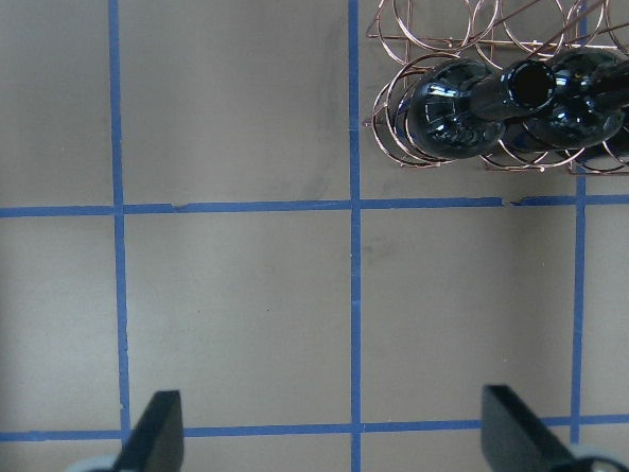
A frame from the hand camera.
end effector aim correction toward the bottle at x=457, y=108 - Right: 10.0cm / up: 11.6cm.
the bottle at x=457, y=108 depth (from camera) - 33.3cm.
